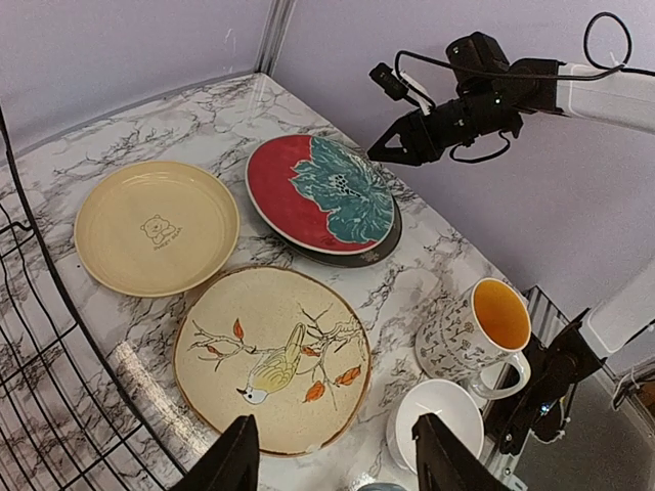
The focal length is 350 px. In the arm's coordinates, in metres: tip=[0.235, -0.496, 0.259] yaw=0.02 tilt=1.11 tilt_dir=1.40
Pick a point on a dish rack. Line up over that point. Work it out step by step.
Dish rack: at (74, 432)
Going straight down, the gripper lands at: (246, 460)
Offset right in the picture ≈ -0.169 m
Offset up in the picture ≈ -0.008 m (as if seen from straight overhead; perspective puts the point's pixel above the landing spot)
Picture right, in the arm's axes = (cos(yaw), sin(yaw)) = (cos(0.02), sin(0.02)) = (1.000, 0.020)
Picture up, in the arm's axes = (-sin(yaw), cos(yaw)) = (-0.020, 1.000)
Move = offset right × picture right + offset up × picture up = -0.169 × (1.000, 0.020) + (-0.008) × (-0.020, 1.000) = (-0.169, -0.011) m
Target = tip + move = (0.235, -0.496) + (-0.169, -0.011) = (0.066, -0.507) m
Distance to move = √((-0.169)² + (-0.011)²) = 0.169 m
Lined up already (within 0.02 m)? 0.169 ≥ 0.02, so no
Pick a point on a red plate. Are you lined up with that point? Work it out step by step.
Red plate: at (321, 196)
Going straight down, the gripper lands at: (246, 460)
Offset right in the picture ≈ 0.060 m
Offset up in the picture ≈ 0.333 m
Picture right, in the arm's axes = (cos(yaw), sin(yaw)) = (cos(0.02), sin(0.02)) = (1.000, 0.020)
Picture up, in the arm's axes = (-sin(yaw), cos(yaw)) = (-0.020, 1.000)
Move = offset right × picture right + offset up × picture up = 0.060 × (1.000, 0.020) + 0.333 × (-0.020, 1.000) = (0.053, 0.334) m
Target = tip + move = (0.235, -0.496) + (0.053, 0.334) = (0.288, -0.162) m
Distance to move = √(0.053² + 0.334²) = 0.338 m
Lined up (within 0.02 m)? 0.338 ≥ 0.02, so no
